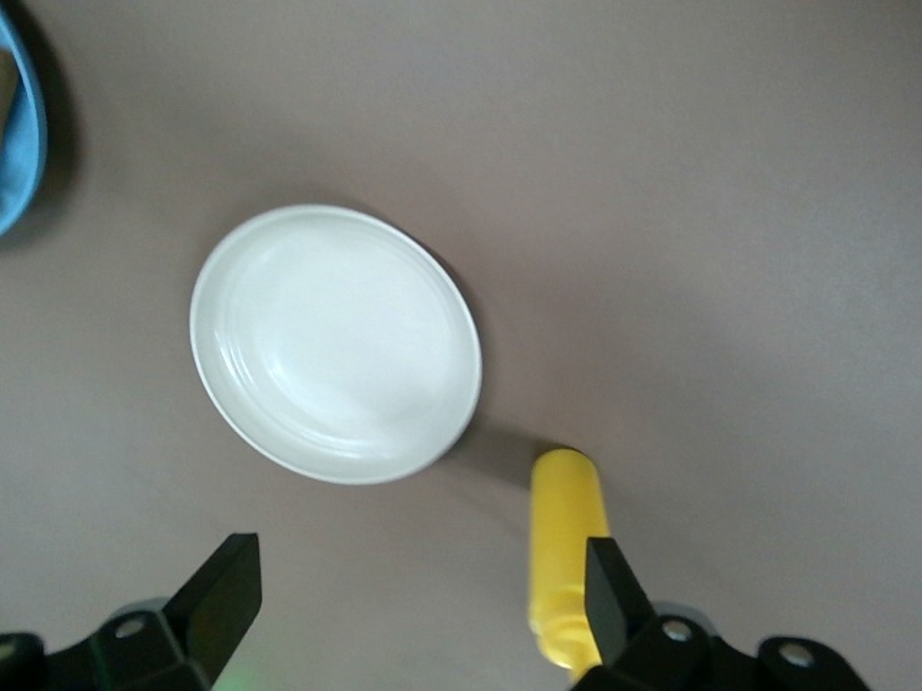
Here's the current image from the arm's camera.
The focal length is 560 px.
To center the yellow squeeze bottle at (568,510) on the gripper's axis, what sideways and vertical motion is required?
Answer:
Right 7.8 centimetres, down 6.4 centimetres.
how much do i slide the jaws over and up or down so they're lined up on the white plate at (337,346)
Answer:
Left 7.5 centimetres, up 3.5 centimetres.
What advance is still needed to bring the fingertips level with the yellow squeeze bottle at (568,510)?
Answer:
17.9 centimetres.
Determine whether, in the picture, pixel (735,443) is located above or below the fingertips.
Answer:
Above.
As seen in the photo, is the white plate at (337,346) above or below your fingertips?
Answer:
Above.
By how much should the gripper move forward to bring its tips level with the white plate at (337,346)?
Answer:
23.1 centimetres.
